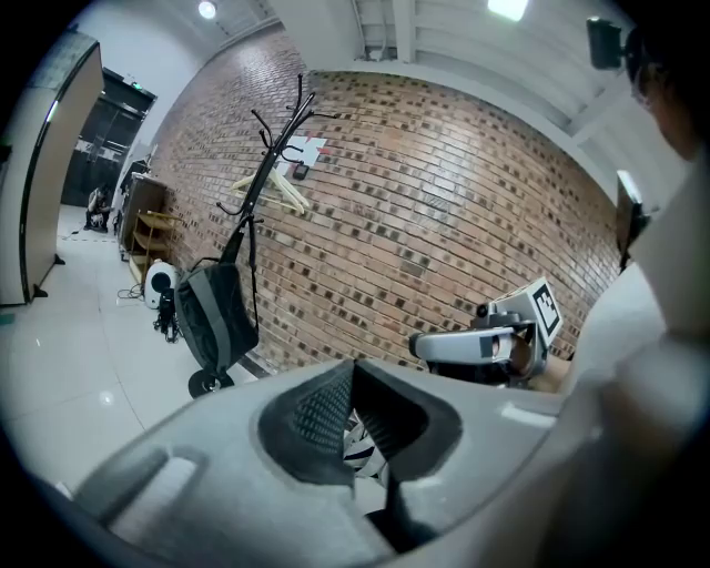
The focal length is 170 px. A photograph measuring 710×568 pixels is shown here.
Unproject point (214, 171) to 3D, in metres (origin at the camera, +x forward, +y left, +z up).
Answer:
(1.080, 1.279, 1.009)

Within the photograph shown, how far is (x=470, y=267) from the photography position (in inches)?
29.78

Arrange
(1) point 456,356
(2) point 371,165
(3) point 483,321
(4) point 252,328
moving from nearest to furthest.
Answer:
1. (1) point 456,356
2. (3) point 483,321
3. (4) point 252,328
4. (2) point 371,165

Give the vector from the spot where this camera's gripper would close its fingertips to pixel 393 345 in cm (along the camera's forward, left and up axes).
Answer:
(74.2, -19.3, -28.7)

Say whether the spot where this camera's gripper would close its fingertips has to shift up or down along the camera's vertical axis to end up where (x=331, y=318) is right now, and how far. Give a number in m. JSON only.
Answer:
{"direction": "down", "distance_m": 0.151}

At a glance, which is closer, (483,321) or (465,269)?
(483,321)

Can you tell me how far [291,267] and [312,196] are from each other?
0.435 metres

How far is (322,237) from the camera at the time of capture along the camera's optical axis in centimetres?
89.6

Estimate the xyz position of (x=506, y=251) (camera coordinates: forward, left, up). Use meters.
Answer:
(0.708, -0.805, 0.166)

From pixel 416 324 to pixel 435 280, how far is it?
0.813 ft

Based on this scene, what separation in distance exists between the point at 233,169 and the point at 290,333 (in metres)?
1.374

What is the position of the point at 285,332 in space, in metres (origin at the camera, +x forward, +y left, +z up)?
(0.974, 0.435, -0.312)

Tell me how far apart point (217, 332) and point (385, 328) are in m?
0.757

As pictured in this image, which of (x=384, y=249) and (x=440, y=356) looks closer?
(x=440, y=356)

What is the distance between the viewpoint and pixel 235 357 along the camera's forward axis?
0.592 meters

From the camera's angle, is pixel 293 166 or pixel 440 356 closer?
pixel 440 356

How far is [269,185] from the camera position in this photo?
954mm

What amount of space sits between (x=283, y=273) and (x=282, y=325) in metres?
0.325

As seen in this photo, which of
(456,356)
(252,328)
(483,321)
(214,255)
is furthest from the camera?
(214,255)

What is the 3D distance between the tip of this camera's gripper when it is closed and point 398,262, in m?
0.763

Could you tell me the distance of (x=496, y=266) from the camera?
2.382ft

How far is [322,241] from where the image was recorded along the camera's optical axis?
897mm

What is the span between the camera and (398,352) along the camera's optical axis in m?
0.848

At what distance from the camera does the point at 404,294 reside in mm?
830

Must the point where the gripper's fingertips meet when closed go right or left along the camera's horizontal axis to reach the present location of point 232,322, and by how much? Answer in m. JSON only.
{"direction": "left", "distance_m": 0.513}

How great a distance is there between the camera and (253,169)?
984mm

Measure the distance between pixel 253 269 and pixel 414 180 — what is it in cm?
90.7
